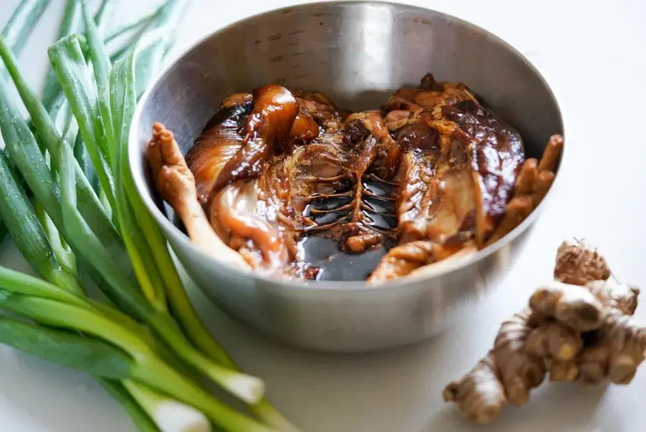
Question: how far the knobby ginger piece at (500, 373) from the chicken foot at (184, 195)
Tell me briefly.
Answer: I get 19.9 cm.

Question: Quick one: the knobby ginger piece at (500, 373) or the braised chicken, which is farther out from the camera? Tell me briefly.
Answer: Probably the braised chicken.

Question: Range to the chicken foot at (184, 195)? Tell me briefly.
Answer: The depth is 58.2 cm.

Question: Please tell me how long the braised chicken is. Tell me briefly.
Answer: My estimate is 23.6 cm.

